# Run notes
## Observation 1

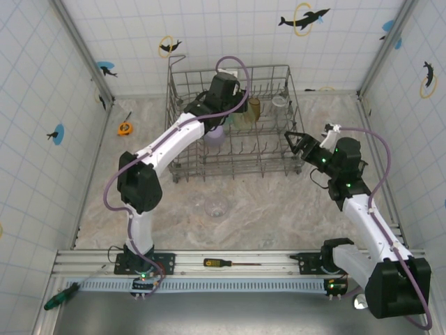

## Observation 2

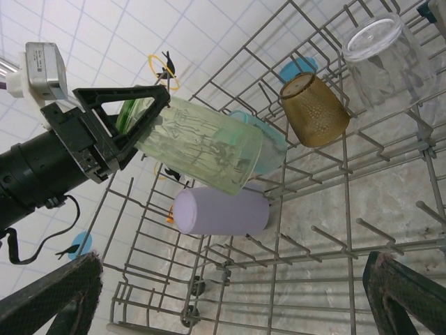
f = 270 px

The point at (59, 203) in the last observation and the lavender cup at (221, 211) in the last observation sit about 195 millimeters from each other.
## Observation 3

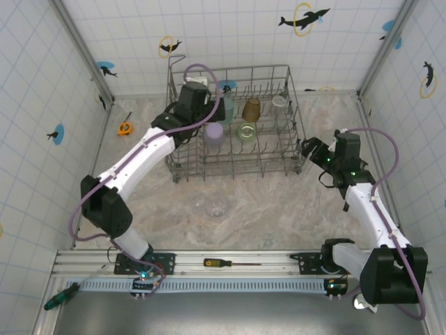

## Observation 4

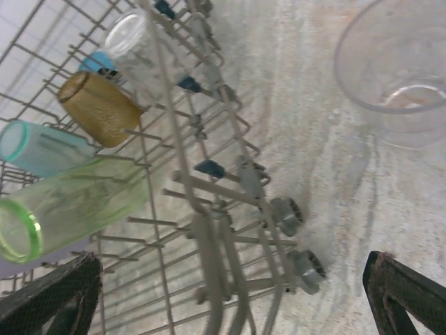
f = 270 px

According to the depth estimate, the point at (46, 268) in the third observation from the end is 700 millimeters from the camera.
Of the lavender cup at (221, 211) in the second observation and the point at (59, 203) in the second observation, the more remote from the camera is the lavender cup at (221, 211) in the second observation.
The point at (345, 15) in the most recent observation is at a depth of 281 millimeters.
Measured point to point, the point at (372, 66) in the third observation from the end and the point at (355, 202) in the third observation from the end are 168 millimeters apart.
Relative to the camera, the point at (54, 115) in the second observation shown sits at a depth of 215 millimeters.
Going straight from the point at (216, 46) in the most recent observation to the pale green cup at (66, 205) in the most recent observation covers 274 millimeters.
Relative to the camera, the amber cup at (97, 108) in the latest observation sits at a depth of 316 millimeters.
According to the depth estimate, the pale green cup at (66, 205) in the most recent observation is 258 millimeters from the camera.
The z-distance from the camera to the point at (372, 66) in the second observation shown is 263 millimeters.
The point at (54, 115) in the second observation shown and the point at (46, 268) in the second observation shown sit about 661 millimeters from each other.
